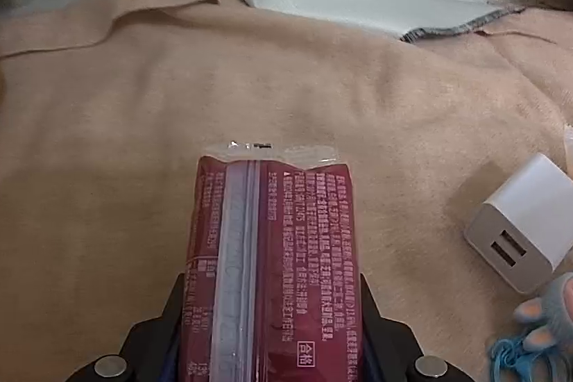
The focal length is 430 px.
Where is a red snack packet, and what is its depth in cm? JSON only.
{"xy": [272, 319], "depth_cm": 8.8}
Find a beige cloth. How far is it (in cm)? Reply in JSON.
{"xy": [80, 212], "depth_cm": 15.9}
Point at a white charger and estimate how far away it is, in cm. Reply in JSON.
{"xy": [534, 219], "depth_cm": 13.5}
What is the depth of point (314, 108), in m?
0.197
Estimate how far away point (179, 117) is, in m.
0.192
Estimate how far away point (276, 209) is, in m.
0.104
